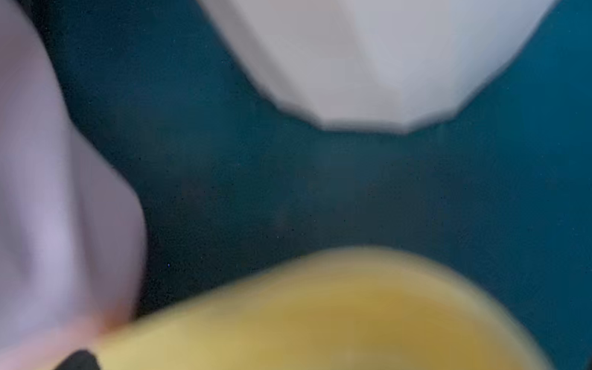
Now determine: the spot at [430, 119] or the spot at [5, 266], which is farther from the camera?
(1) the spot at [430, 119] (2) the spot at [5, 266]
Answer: (1)
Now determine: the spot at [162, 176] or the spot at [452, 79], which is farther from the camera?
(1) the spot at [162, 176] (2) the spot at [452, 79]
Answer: (1)
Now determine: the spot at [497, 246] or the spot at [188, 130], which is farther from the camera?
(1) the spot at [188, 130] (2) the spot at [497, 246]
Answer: (1)
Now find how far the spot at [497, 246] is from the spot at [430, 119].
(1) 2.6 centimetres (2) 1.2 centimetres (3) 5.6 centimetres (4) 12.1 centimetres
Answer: (3)
